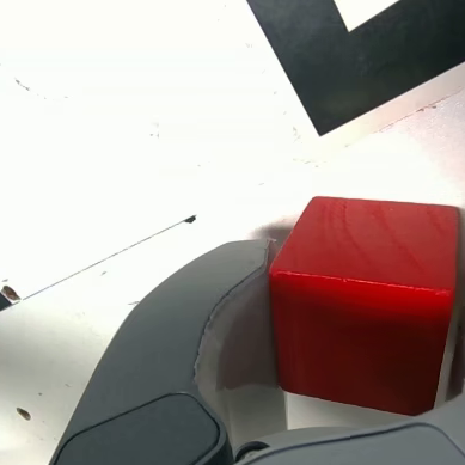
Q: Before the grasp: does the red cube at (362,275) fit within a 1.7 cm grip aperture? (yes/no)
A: No.
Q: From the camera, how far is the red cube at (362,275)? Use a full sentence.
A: In this image, the depth of the red cube at (362,275) is roughly 10.2 cm.
